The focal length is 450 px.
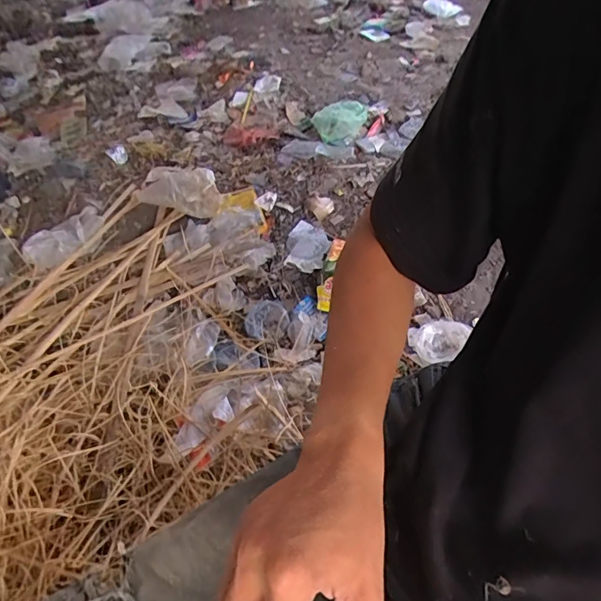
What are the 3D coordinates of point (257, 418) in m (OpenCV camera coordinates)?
(-0.073, 0.199, 0.759)

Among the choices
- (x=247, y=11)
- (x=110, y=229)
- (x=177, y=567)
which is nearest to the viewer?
(x=177, y=567)

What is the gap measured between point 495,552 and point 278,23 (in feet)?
6.776

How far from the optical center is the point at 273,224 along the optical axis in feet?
3.501

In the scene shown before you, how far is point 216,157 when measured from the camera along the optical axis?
1.263 metres

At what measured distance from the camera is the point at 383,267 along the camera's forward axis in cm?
39.6

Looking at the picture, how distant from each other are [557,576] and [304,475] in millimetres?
178

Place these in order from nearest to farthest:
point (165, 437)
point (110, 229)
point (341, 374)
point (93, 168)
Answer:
1. point (341, 374)
2. point (165, 437)
3. point (110, 229)
4. point (93, 168)

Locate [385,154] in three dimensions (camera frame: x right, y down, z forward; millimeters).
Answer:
(224, -382, 1183)

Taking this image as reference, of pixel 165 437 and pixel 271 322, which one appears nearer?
pixel 165 437

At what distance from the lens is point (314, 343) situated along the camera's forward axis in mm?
883

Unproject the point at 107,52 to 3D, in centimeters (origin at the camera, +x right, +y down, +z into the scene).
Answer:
(-72.5, -93.5, 169.7)

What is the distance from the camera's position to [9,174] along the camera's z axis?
1268 mm

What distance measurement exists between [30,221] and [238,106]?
26.68 inches

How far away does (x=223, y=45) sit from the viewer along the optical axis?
1714mm

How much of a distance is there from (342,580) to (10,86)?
178.7cm

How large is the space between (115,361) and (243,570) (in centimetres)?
65.9

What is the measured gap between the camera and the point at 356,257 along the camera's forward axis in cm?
43.1

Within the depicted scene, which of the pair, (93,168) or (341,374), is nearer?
(341,374)

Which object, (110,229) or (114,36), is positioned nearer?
(110,229)

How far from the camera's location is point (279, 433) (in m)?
0.751

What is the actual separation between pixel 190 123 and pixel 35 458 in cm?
104.1

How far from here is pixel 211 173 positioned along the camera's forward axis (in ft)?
3.748
